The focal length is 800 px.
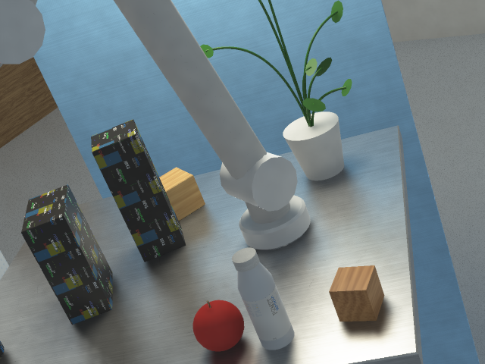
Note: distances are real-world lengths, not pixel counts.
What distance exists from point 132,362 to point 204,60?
40.8 cm

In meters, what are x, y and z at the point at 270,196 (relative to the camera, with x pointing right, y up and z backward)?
(0.040, -0.021, -1.146)

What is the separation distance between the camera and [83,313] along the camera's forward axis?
1.184 m

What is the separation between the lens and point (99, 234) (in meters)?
1.417

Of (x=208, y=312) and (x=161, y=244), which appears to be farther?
(x=161, y=244)

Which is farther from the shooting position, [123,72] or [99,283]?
[123,72]

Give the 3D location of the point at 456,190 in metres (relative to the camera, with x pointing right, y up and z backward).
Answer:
(0.729, -0.030, -2.741)

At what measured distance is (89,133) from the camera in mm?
1792

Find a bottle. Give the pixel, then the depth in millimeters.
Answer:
(262, 300), 948 millimeters

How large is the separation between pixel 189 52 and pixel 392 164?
1.357ft

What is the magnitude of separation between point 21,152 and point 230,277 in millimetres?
3704

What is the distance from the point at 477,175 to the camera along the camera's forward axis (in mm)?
2778

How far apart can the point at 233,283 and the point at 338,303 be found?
8.27 inches

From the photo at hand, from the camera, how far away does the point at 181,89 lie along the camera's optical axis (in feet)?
3.495

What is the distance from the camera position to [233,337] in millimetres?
990

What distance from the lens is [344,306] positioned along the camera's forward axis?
0.971 m

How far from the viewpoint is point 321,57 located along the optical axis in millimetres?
1633

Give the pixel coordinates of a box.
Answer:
(137, 189)

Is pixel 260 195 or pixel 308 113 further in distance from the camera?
pixel 308 113
